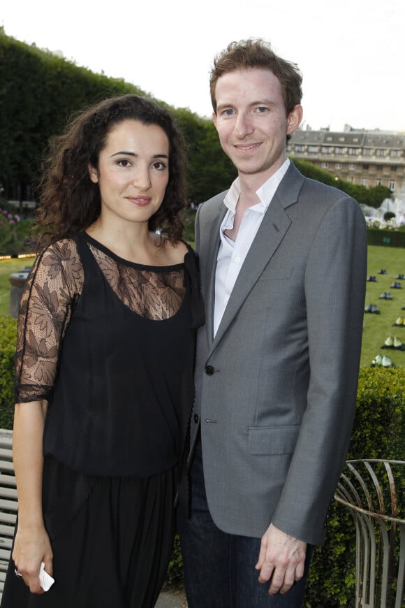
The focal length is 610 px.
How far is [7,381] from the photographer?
150 inches

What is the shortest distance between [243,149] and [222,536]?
141cm

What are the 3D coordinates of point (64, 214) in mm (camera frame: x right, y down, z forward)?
(-498, -324, 2195)

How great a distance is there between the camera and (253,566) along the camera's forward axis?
6.74 feet

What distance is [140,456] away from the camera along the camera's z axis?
202 centimetres

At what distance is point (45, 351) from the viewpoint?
1.91 metres

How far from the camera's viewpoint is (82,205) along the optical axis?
86.4 inches

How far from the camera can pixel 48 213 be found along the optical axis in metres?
2.24

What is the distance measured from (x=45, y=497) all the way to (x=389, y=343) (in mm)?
8059

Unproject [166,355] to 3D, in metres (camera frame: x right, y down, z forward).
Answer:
(-0.12, 0.17, 2.05)

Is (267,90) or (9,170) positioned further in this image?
(9,170)

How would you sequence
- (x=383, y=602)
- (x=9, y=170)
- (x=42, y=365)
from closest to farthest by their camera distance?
(x=42, y=365)
(x=383, y=602)
(x=9, y=170)

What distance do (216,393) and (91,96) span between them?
23.8 metres

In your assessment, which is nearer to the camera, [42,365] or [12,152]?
[42,365]

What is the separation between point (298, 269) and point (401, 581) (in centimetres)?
133

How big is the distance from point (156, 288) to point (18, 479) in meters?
0.78

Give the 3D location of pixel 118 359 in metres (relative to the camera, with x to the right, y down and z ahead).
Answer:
(-0.27, 0.18, 1.95)

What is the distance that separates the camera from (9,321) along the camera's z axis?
4703mm

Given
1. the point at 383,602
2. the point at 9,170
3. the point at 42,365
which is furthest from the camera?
the point at 9,170

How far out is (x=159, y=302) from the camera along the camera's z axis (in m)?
2.11

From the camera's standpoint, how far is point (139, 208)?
6.89 ft

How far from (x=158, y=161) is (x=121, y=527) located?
4.14 ft

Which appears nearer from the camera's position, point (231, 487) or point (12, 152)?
point (231, 487)
